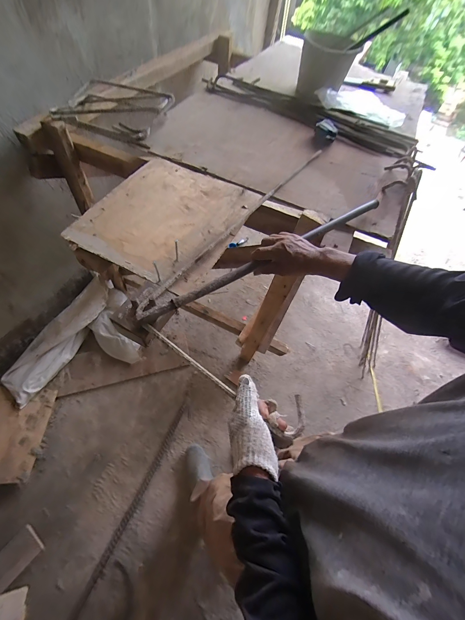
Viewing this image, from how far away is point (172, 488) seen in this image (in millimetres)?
1111

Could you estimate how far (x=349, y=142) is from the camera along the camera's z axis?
2.822 feet

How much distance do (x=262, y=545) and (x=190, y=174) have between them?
77.8 centimetres

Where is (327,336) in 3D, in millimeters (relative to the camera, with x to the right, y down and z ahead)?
(586, 163, 1583)

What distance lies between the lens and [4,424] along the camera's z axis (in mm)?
1100

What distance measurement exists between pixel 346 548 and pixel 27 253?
133.3 cm

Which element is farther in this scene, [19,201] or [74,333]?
[74,333]

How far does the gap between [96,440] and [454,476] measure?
4.453ft

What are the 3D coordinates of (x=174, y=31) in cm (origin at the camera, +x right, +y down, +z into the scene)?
(-26.5, -127.3, 117.7)

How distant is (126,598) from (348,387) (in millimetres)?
1289

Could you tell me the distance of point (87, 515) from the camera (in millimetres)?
1043

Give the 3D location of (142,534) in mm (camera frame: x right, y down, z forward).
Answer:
(-361, 906, 1038)

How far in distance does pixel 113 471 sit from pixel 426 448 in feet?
4.196

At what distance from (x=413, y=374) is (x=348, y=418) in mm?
512

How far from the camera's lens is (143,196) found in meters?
0.644

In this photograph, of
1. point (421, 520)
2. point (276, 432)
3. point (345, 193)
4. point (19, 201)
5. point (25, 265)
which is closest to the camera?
point (421, 520)

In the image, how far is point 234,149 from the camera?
80.2 centimetres

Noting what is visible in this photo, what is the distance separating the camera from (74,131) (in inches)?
32.86

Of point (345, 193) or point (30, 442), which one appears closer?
point (345, 193)

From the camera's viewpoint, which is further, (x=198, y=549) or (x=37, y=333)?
(x=37, y=333)

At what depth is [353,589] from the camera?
0.174 m

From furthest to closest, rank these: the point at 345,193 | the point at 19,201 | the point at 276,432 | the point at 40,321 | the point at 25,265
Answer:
the point at 40,321, the point at 25,265, the point at 19,201, the point at 345,193, the point at 276,432

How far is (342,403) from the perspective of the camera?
1360 millimetres
